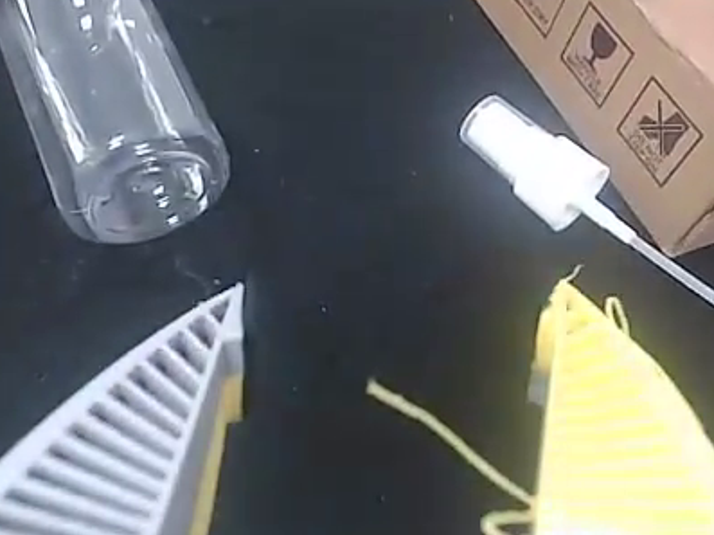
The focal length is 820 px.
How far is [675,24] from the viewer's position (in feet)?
1.004

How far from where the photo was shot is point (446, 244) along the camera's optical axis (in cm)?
23.3

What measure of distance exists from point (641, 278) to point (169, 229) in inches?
5.27

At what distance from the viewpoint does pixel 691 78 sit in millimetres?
213

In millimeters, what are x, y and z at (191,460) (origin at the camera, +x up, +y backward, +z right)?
(-23, -101, -20)

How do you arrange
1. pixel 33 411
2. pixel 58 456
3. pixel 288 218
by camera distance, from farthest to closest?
1. pixel 288 218
2. pixel 33 411
3. pixel 58 456

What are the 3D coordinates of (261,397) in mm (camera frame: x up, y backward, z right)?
(-31, -199, -23)

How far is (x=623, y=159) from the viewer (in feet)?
0.810

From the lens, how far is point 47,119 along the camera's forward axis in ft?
0.662

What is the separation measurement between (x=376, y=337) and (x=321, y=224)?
0.123 feet

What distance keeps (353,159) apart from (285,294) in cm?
5.2

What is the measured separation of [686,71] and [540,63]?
66mm

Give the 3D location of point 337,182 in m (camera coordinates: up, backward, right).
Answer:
(0.025, -0.238, -0.006)

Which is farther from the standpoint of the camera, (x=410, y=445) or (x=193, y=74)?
(x=193, y=74)

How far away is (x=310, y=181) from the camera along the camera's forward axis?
0.237 m

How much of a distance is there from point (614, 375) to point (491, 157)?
14.2 centimetres

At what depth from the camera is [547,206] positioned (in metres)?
0.233

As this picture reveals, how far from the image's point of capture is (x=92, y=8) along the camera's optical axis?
207 millimetres

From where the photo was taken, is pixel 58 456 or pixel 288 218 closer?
pixel 58 456

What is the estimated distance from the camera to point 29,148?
8.84 inches

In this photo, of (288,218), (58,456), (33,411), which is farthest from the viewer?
(288,218)

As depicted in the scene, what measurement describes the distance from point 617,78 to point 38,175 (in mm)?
167

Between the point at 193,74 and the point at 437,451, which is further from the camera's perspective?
the point at 193,74
